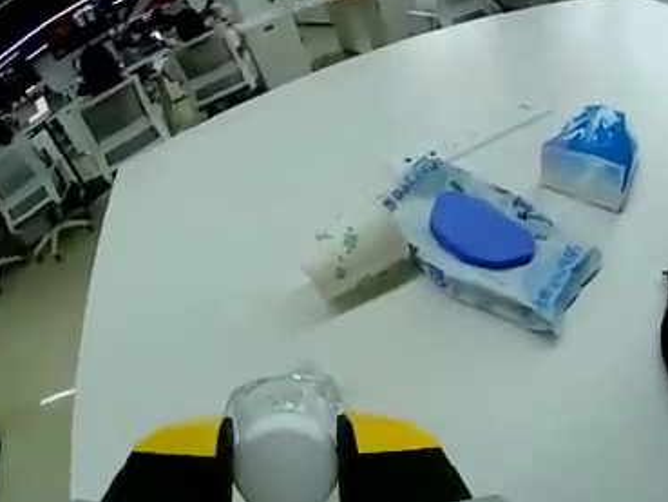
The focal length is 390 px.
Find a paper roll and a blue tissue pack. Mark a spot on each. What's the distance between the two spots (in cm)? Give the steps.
Paper roll: pixel (362, 243), depth ≈ 31.4 cm
Blue tissue pack: pixel (524, 276), depth ≈ 27.7 cm
Gap in the image plane ≈ 13.7 cm
Depth gap = 31.4 - 27.7 = 3.7 cm
Distance = √(gap in the image plane² + depth gap²) = √(13.7² + 3.7²) = 14.2 cm
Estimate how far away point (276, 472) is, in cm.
8.6
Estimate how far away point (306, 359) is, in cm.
30.8
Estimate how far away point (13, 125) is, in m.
2.964
